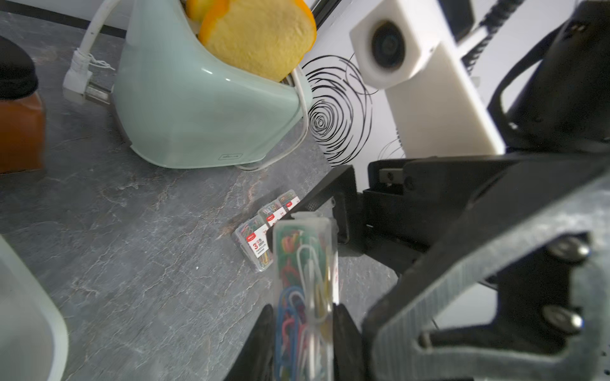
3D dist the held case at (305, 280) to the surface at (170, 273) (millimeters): 230
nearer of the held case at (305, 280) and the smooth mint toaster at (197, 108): held case
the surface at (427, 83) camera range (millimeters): 102
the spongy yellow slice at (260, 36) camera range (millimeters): 206
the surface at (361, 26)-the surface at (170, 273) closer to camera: surface at (361, 26)
